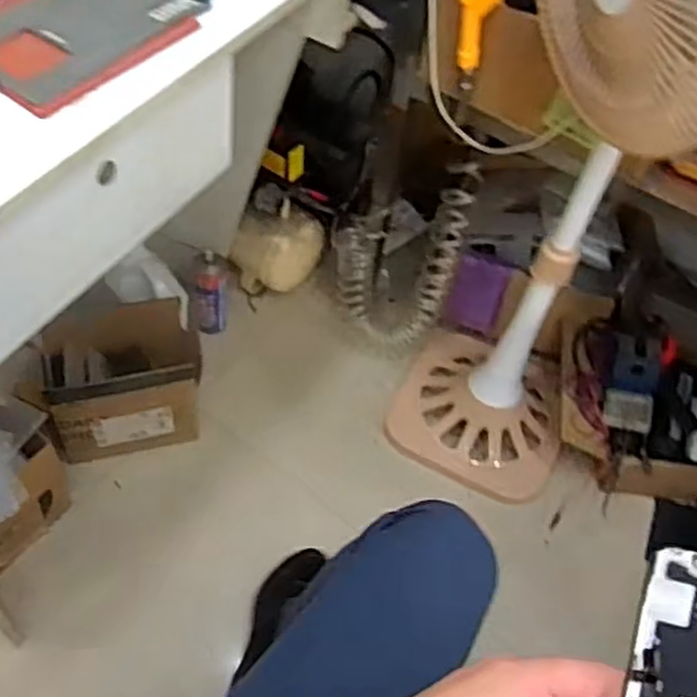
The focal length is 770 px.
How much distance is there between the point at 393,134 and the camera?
3.988 feet

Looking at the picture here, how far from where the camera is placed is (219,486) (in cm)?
130.9

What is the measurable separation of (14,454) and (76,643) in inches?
14.09

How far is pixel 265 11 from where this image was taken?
0.774 meters

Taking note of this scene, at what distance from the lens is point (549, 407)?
1381 mm

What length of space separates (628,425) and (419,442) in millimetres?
345

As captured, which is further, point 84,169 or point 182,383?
point 182,383

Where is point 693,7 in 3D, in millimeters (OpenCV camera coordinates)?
(272, -270, 676)

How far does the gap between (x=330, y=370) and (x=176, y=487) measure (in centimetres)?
35.8

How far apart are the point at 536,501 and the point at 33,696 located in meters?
0.877

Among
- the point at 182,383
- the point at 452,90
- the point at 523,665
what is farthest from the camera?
the point at 182,383

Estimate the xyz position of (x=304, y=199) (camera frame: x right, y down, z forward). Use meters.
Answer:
(-0.084, -0.255, 1.362)

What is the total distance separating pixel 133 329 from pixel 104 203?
0.538m

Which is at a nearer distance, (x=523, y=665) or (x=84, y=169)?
(x=523, y=665)

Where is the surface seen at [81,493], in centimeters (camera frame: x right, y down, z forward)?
(-45.0, 24.4, 122.8)

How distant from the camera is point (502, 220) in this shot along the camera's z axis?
148.1 cm

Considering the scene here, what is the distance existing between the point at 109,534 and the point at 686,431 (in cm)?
96.5

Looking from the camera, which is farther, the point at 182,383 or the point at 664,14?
the point at 182,383

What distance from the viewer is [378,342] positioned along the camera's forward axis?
1.433 m

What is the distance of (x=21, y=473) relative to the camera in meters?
1.075

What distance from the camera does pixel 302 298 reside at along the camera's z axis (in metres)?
1.548

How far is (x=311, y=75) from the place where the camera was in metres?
1.716

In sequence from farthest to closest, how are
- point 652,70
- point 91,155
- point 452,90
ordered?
point 452,90 → point 652,70 → point 91,155
